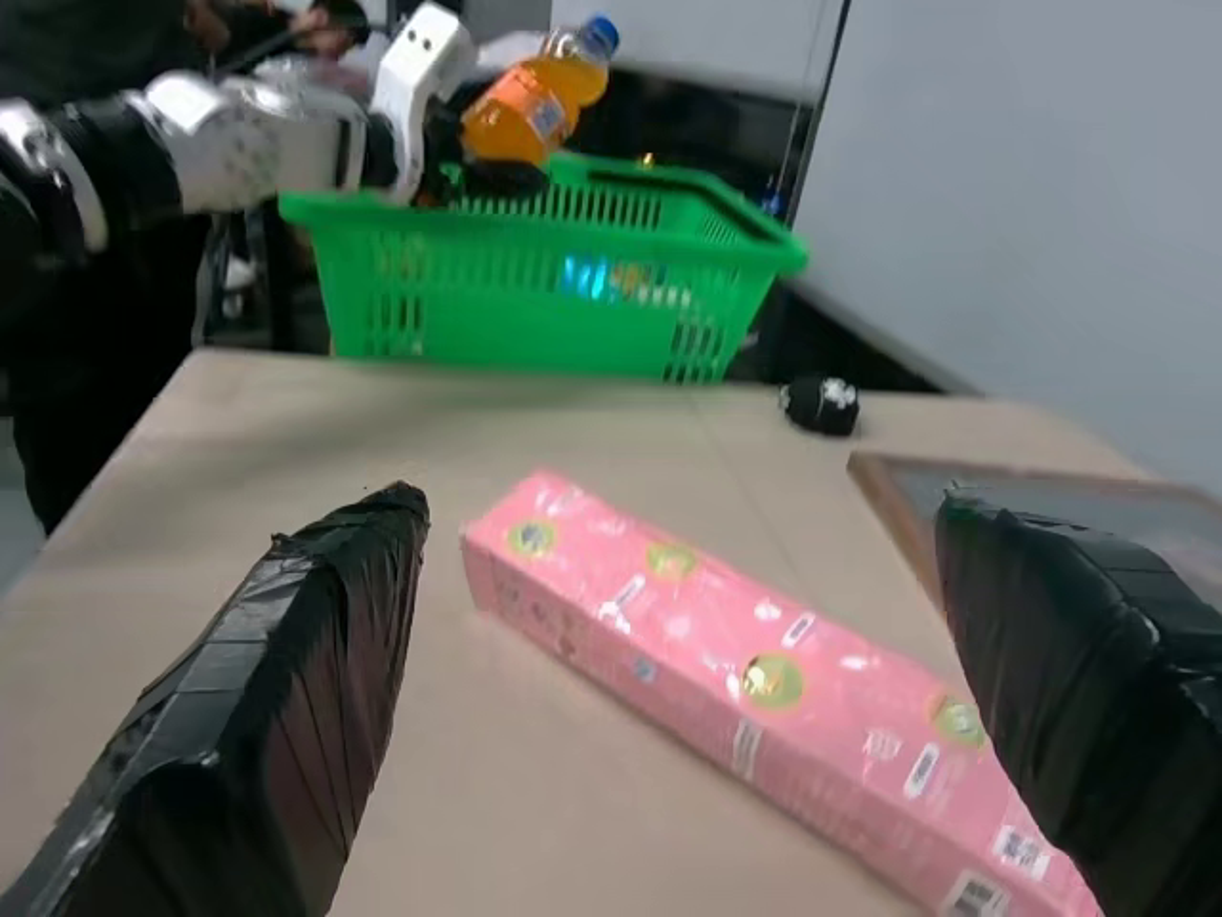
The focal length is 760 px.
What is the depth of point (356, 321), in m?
0.58
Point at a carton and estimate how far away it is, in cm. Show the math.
Position in the image: (833, 725)
Endpoints: (743, 780), (844, 629)
Size in pixels = sqrt((844 - 743)**2 + (780 - 629)**2) = 182 px
True size ~ 6.8 cm
Distance = focal length * true size / size in pixels = 760 * 6.8 / 182 = 28.4 cm
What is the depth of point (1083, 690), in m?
0.07
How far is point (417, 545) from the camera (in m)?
0.10
